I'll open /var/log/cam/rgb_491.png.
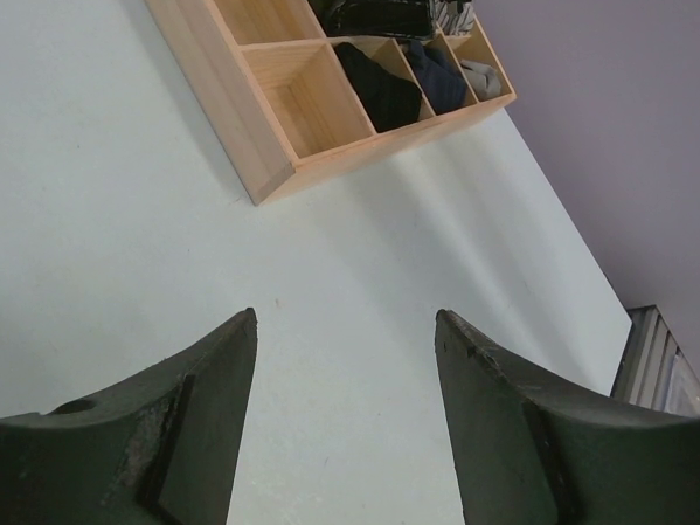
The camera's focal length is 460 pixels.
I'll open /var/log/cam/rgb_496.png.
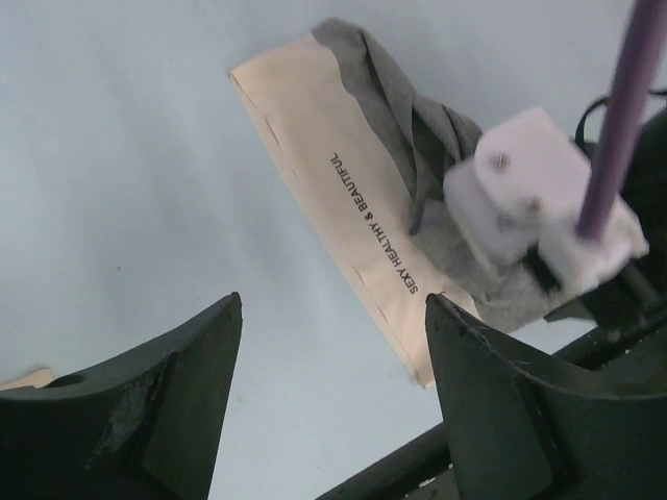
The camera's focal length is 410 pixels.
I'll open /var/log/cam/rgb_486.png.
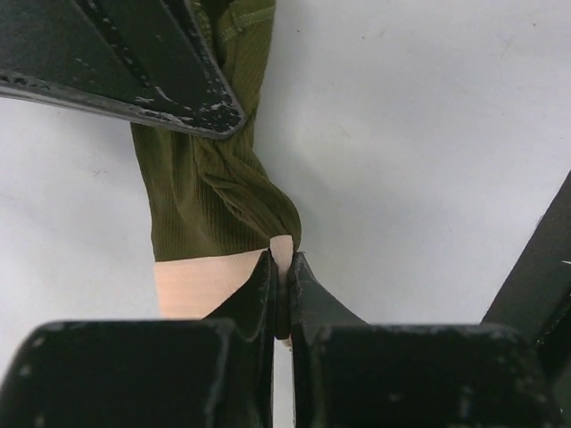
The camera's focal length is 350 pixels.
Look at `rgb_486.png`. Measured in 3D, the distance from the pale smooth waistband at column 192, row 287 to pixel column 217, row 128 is 113 mm.
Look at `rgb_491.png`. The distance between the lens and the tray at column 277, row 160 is 270 mm.
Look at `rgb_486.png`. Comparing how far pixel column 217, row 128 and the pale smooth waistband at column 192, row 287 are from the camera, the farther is the pale smooth waistband at column 192, row 287.
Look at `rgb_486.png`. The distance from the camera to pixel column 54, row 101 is 92 mm.
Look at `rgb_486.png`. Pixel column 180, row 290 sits 214 mm from the camera.
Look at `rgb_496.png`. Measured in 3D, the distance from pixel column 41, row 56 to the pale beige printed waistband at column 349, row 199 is 228 mm.
